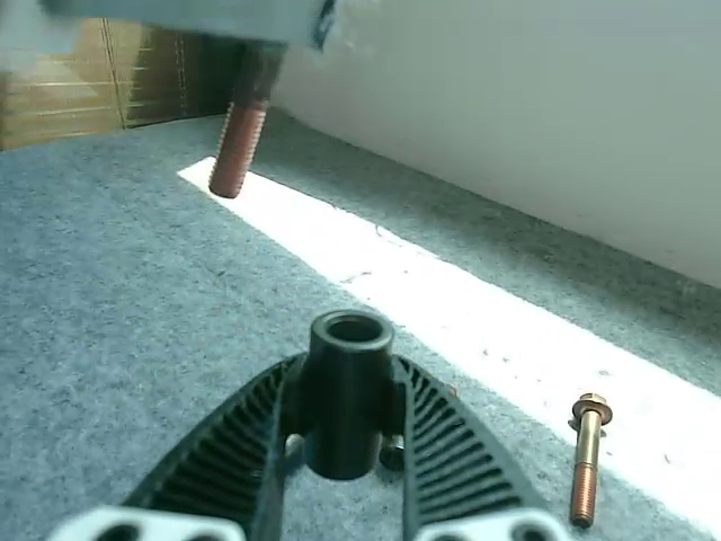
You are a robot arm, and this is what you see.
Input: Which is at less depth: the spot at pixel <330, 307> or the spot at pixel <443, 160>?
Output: The spot at pixel <330, 307>.
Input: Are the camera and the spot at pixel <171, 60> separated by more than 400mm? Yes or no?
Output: Yes.
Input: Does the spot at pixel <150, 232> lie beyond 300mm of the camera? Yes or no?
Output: Yes.
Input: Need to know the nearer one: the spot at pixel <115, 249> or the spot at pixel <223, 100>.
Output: The spot at pixel <115, 249>.
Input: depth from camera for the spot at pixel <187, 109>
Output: 716mm.
